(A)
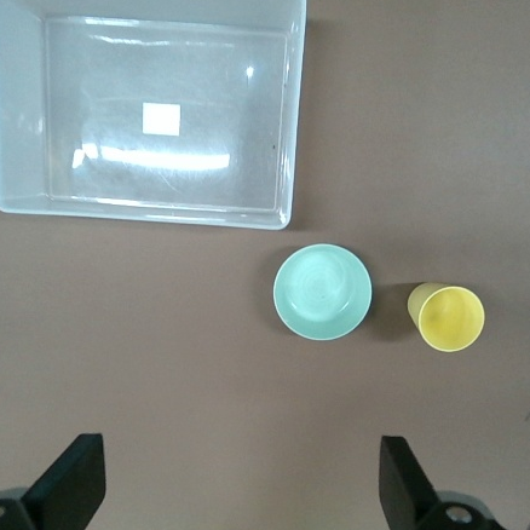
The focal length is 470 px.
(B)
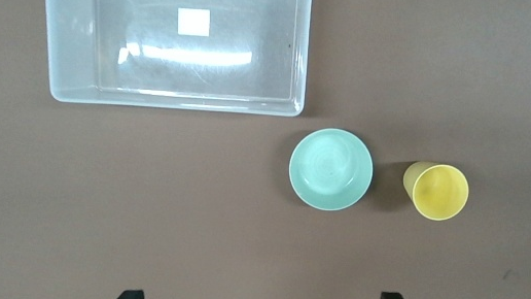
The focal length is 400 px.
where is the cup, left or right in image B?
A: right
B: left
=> A
